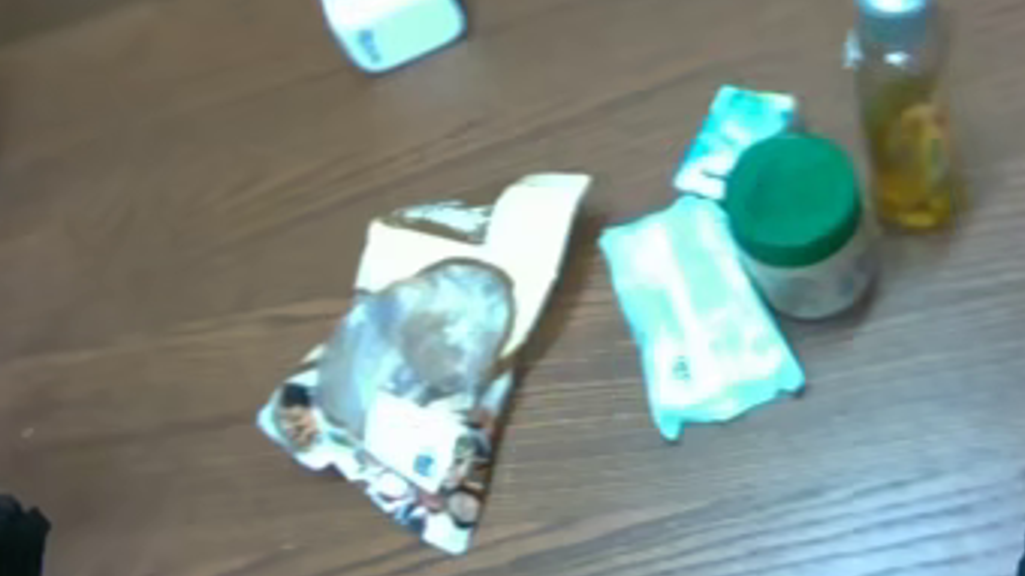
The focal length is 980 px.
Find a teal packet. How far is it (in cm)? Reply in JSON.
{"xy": [722, 366], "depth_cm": 50.7}
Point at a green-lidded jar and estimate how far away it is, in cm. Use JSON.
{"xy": [794, 200], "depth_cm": 47.0}
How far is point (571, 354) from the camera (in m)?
0.564
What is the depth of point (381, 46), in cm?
72.9
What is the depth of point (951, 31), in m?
0.589
